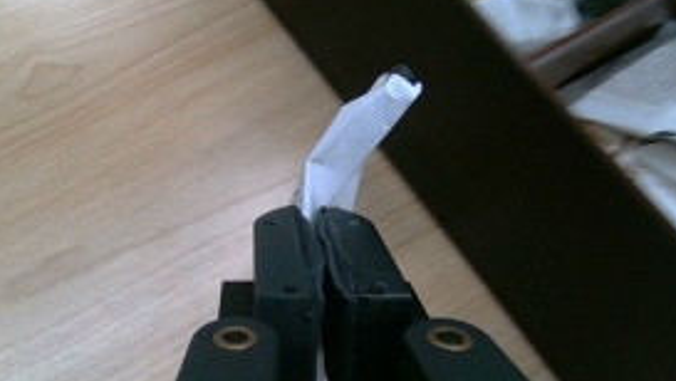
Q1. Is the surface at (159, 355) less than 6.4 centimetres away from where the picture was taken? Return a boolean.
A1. False

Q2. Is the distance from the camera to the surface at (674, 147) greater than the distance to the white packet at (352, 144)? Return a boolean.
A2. True

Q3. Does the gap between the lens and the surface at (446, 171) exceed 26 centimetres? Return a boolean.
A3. False

